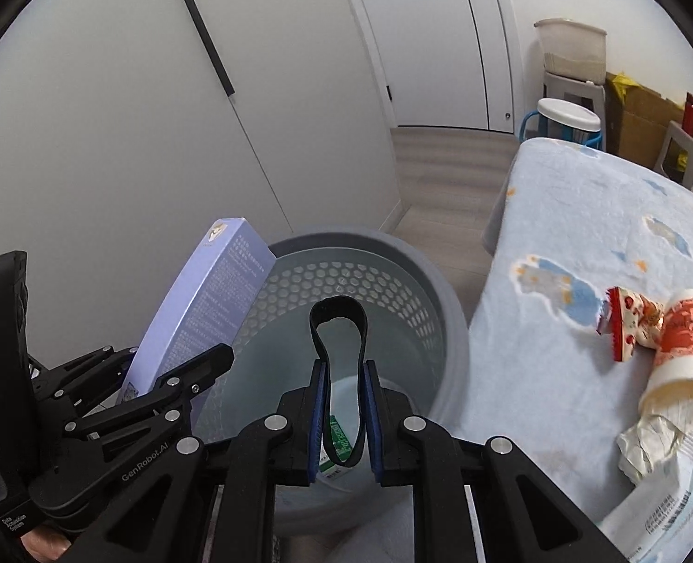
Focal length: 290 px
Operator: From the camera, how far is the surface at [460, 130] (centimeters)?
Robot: 152.1 cm
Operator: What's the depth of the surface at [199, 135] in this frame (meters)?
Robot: 0.373 m
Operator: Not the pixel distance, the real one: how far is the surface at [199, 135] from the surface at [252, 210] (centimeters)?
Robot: 17.9 cm
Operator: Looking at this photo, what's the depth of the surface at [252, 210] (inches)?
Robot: 20.0 in
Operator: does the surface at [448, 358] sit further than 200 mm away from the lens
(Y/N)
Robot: N
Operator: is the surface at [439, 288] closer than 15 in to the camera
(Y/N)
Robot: Y
